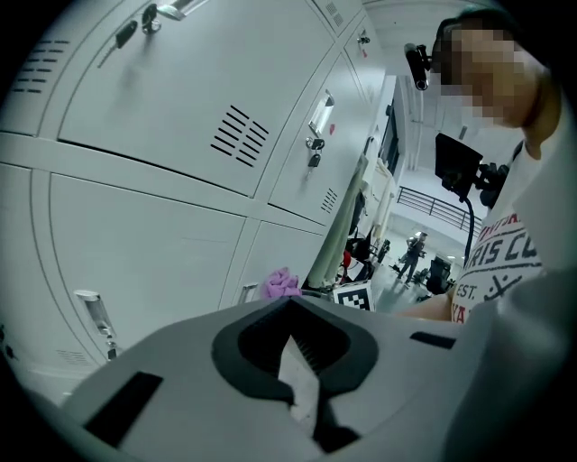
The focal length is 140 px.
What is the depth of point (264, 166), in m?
0.20
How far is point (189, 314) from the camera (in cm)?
19.5
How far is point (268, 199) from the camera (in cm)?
23.0
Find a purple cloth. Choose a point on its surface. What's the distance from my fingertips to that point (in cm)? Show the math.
Where the fingertips would meet: at (298, 292), depth ≈ 11.0 cm
Purple cloth: at (279, 284), depth ≈ 26.3 cm
Forward = object depth - fingertip depth = 26.3 - 11.0 = 15.3 cm
Right of the fingertips ≈ -2.7 cm
Down from the fingertips ≈ 5.7 cm
Straight-line distance = √(forward² + right² + down²) = √(15.3² + (-2.7)² + 5.7²) = 16.5 cm
